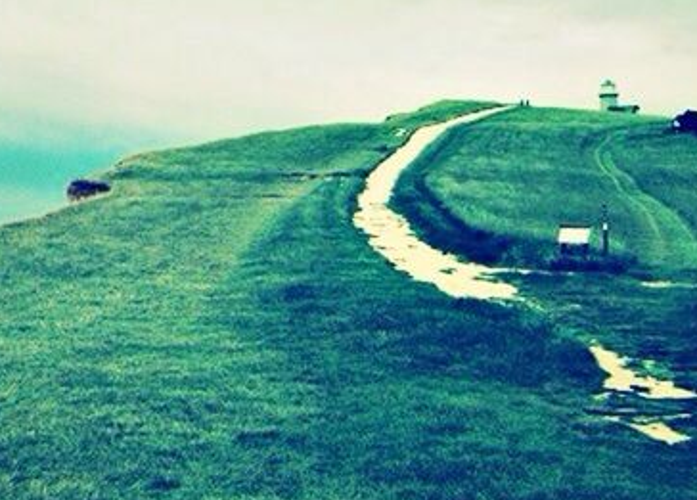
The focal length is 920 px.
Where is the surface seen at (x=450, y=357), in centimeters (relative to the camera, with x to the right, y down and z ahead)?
(243, 256, 2284)

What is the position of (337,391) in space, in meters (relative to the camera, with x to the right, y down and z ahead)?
(-0.24, 2.95, 19.71)

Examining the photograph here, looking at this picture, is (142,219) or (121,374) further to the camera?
(142,219)

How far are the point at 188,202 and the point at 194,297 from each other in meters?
21.0

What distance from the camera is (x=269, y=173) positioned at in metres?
60.8

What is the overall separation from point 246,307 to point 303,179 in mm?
31329

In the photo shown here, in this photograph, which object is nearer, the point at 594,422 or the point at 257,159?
the point at 594,422

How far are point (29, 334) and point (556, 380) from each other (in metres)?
13.0

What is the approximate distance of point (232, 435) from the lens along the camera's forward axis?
1665cm

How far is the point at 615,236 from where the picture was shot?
42.0m

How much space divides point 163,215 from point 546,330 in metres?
24.0

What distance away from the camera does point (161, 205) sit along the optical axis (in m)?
47.2

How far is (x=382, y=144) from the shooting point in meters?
73.6

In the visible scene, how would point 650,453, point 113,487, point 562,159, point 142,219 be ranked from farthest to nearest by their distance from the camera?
point 562,159 > point 142,219 > point 650,453 > point 113,487

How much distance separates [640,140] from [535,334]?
184 ft

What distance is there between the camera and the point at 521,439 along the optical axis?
17187mm

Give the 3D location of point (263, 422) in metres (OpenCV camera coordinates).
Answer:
(-1.61, 3.21, 17.49)

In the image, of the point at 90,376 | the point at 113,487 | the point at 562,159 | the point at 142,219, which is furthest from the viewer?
the point at 562,159

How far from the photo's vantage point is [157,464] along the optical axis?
15.1 metres

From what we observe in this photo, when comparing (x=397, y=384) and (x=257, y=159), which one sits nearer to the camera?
(x=397, y=384)

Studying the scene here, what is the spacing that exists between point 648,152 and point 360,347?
53113mm

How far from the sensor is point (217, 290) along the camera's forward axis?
2953 cm

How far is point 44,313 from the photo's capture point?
84.5 feet
